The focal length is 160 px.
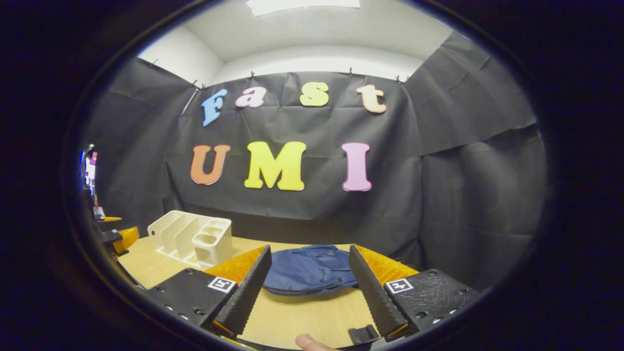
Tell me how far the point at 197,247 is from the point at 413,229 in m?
1.09

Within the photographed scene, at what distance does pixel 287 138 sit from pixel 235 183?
43.4cm

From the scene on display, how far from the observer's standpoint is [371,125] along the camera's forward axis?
868 millimetres

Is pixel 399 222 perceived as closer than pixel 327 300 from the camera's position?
No

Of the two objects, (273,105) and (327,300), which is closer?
(327,300)

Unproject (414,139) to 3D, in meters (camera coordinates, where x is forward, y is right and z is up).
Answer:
(0.814, 0.672, 0.370)

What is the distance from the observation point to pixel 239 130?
91.7 centimetres

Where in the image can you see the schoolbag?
(312,270)

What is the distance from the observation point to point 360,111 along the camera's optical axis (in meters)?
0.88

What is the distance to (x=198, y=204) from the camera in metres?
0.87

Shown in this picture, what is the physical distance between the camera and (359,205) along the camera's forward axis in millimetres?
869

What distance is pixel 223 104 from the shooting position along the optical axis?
0.93m

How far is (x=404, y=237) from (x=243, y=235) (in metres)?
0.99

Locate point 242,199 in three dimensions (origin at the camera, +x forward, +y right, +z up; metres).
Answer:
(0.894, -0.396, -0.061)

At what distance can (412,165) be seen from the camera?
0.82 m

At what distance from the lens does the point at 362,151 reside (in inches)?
33.98

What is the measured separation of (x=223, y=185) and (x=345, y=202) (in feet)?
2.43
